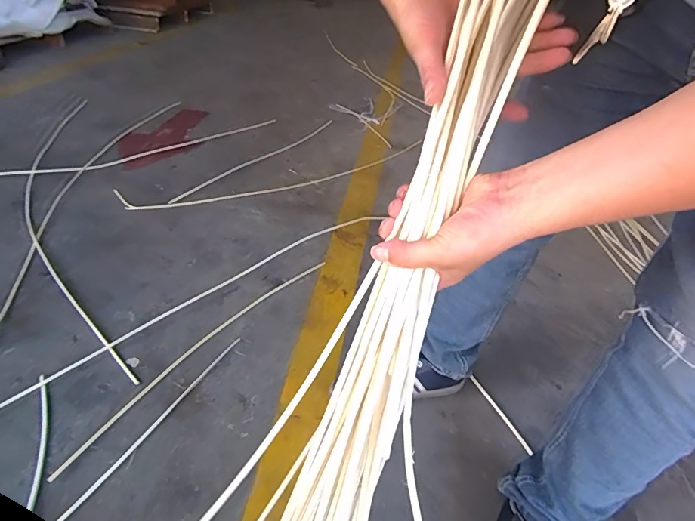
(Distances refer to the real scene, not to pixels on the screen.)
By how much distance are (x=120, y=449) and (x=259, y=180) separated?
0.983 meters

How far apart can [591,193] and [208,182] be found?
132.9 cm

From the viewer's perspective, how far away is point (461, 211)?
0.343 metres

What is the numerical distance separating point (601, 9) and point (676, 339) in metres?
0.338

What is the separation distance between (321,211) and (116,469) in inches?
35.45

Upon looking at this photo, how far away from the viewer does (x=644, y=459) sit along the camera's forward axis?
49.1 cm

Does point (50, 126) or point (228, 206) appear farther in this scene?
point (50, 126)

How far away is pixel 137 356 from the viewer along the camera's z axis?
85.9 centimetres

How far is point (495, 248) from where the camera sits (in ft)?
1.107

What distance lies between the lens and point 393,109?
2.220m

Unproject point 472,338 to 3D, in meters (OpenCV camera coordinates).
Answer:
(0.219, 0.137, 0.740)

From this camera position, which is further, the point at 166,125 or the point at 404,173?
the point at 166,125

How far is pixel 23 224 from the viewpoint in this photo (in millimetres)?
1169

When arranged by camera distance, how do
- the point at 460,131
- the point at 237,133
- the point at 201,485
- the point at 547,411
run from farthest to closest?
the point at 237,133 > the point at 547,411 > the point at 201,485 > the point at 460,131

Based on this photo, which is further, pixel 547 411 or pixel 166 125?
pixel 166 125

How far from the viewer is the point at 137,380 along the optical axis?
0.816 meters

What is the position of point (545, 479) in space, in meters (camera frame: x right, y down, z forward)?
(0.270, 0.298, 0.576)

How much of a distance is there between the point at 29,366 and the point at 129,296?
24.3cm

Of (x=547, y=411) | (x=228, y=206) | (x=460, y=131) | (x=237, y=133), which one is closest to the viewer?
(x=460, y=131)

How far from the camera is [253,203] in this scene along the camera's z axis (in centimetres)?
137.6

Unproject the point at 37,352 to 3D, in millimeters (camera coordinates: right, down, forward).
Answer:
(-614, 183, 837)

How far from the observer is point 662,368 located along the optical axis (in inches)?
17.25

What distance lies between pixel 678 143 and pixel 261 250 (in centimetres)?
100.2
